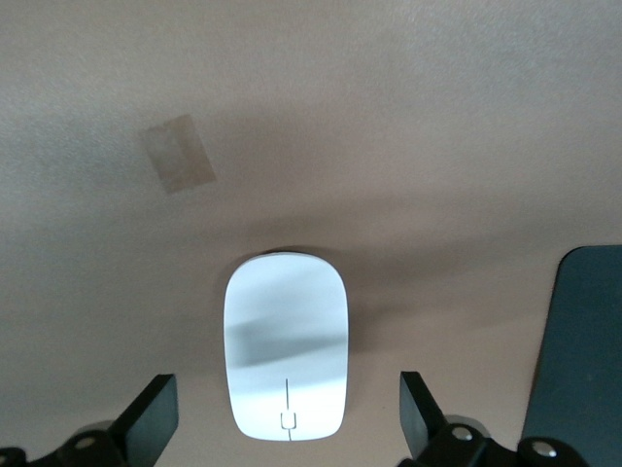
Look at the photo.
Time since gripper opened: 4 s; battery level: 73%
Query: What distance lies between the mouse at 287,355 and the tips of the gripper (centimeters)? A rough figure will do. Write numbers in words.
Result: two centimetres
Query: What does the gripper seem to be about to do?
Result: Pick up the computer mouse
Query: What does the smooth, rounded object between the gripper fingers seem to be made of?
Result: Glossy plastic
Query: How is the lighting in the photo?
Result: Dim and uneven, with soft shadows
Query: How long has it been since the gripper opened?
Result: 4 s
